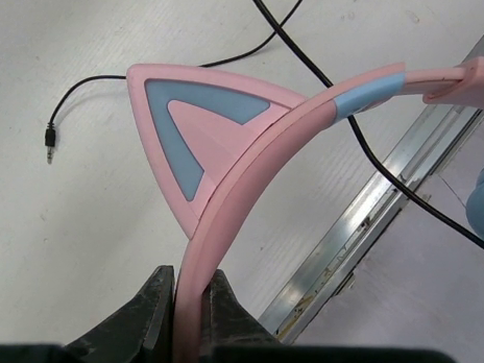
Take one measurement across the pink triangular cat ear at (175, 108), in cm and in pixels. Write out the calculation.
Real span ≈ 4.1 cm
Opposite edges: (129, 70), (237, 159)
Span in pixels = √((237 − 129)² + (159 − 70)²) = 140 px
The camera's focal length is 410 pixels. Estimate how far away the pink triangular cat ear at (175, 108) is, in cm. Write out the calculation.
Distance from the camera = focal length × real span / span in pixels = 410 × 4.1 / 140 = 12.0 cm
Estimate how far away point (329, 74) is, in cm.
35.3
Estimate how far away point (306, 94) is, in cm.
35.3
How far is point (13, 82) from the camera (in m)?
0.355
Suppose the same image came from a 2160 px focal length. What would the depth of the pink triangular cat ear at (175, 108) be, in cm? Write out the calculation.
Distance from the camera = focal length × real span / span in pixels = 2160 × 4.1 / 140 = 63.3 cm
